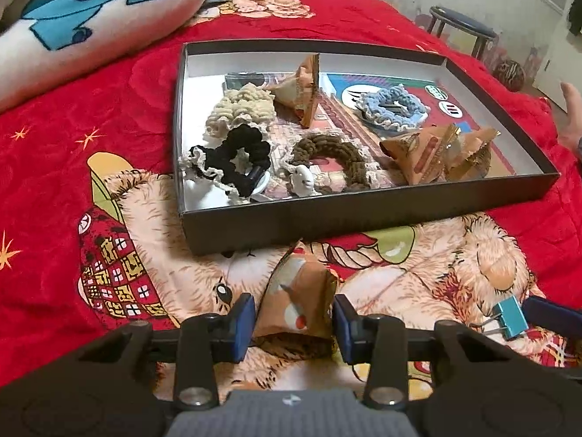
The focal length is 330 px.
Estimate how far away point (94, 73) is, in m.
0.30
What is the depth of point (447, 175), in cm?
23.3
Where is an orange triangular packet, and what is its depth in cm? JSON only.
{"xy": [296, 299], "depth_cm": 14.1}
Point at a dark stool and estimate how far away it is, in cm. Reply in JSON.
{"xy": [463, 27], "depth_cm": 98.1}
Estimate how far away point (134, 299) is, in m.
0.16
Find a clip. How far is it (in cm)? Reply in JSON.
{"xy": [511, 317], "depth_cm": 17.4}
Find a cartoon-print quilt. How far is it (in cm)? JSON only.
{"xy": [55, 9], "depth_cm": 23.5}
